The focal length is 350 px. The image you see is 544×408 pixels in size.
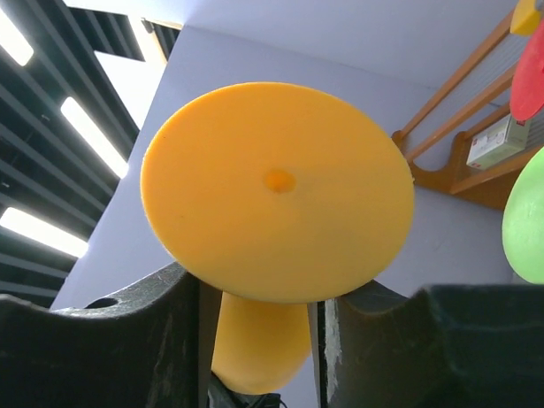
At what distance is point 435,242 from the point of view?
0.734 m

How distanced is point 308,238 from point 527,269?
138 mm

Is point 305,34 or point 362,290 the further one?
point 305,34

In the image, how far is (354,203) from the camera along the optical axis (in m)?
0.089

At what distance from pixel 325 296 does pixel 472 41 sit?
31.18 inches

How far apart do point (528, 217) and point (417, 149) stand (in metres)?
0.446

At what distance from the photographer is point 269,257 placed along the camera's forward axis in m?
0.082

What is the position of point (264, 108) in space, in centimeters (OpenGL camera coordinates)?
(-0.2, 2.8, -10.1)

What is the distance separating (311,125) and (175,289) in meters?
0.058

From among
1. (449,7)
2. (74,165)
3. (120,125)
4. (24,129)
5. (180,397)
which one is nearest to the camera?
(180,397)

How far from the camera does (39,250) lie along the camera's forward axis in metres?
2.702

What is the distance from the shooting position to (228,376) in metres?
0.188

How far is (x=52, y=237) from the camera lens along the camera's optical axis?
9.040 ft

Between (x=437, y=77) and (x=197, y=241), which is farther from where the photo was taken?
(x=437, y=77)

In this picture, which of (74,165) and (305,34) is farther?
(74,165)

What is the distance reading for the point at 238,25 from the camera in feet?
2.730

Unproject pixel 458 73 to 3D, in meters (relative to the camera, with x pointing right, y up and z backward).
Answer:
(0.274, 0.192, -0.499)

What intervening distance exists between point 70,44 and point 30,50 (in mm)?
285

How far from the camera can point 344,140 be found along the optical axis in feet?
0.323

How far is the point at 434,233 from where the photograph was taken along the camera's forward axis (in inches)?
29.07

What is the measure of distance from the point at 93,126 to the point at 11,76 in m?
0.680

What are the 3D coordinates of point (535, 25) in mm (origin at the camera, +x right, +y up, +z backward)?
(245, 166, -314)

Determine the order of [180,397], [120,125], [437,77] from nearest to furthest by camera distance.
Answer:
[180,397]
[437,77]
[120,125]
